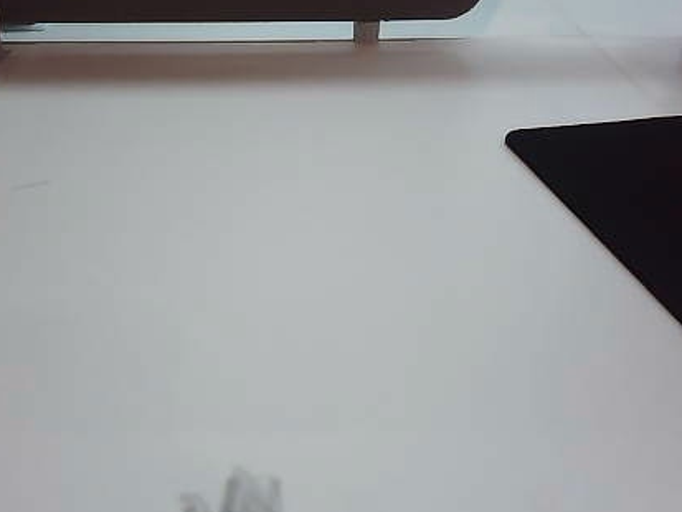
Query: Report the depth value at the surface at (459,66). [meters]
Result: Depth: 0.65 m.
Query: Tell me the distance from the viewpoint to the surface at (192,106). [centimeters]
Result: Roughly 57 cm.
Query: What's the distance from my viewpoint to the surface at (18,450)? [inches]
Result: Close to 11 in.
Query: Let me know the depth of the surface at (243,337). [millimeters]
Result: Roughly 345 mm from the viewpoint.
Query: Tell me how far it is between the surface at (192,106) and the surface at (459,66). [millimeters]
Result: The distance is about 236 mm.
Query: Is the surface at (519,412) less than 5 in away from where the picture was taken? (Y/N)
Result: N
